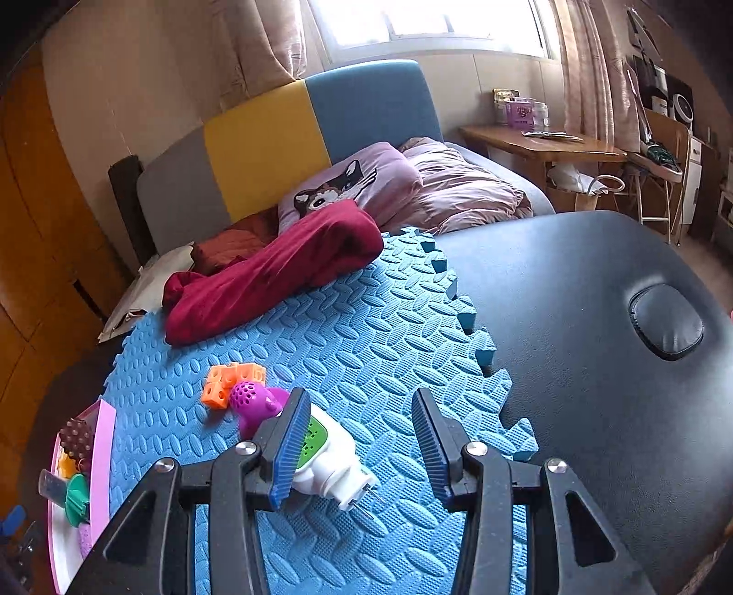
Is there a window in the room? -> Yes, there is a bright window in the back wall.
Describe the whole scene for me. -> A two-fingered gripper reaches over a blue textured foam mat lying on a black padded table, with a few small colourful objects and a dark red cloth on the mat. A box with a pink rim holding more small items sits at the left edge. Behind the table are a bed with a grey, yellow and blue headboard, a curtained window and a wooden desk.
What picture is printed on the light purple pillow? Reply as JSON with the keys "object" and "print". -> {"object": "light purple pillow", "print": "cartoon animal face"}
Is pixel (282, 104) more remote from the camera than pixel (555, 230)? -> Yes
